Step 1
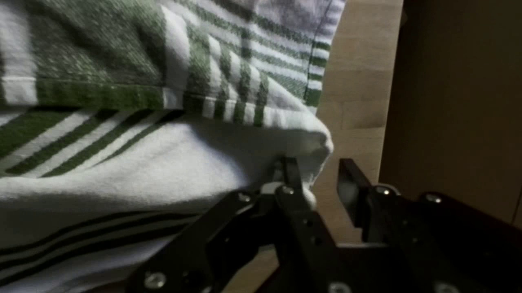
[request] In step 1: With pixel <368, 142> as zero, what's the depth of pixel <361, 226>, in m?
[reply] Around -0.12 m.
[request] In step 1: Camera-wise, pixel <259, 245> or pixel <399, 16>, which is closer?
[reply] Pixel <259, 245>.
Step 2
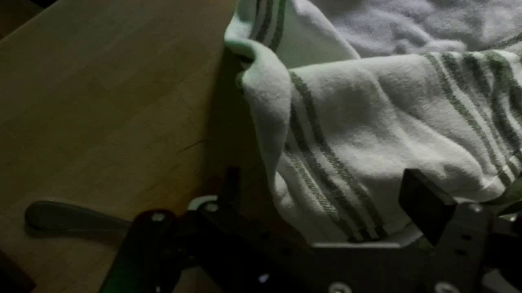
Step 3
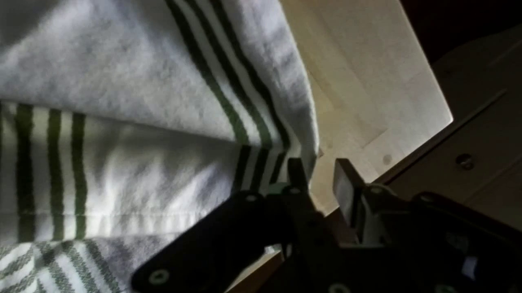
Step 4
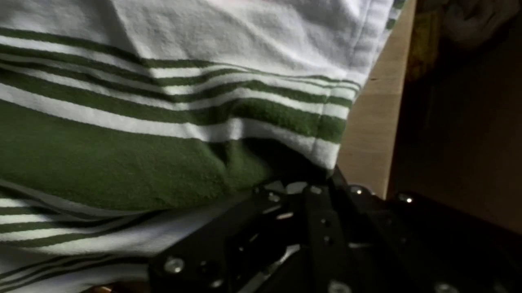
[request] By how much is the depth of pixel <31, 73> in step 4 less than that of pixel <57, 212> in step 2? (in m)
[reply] 0.03 m.
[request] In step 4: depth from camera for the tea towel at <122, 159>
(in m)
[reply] Around 0.17 m.
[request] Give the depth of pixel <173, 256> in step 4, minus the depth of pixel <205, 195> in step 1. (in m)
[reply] -0.07 m.
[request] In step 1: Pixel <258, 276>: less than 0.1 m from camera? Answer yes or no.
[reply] No.
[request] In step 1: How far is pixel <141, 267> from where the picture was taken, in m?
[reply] Around 0.08 m.
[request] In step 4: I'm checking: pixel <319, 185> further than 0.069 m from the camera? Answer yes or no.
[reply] Yes.
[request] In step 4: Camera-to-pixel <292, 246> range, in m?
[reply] Around 0.13 m.
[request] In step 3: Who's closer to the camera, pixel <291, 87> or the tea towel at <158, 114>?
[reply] The tea towel at <158, 114>.
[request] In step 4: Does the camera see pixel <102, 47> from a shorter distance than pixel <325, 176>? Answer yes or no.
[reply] No.
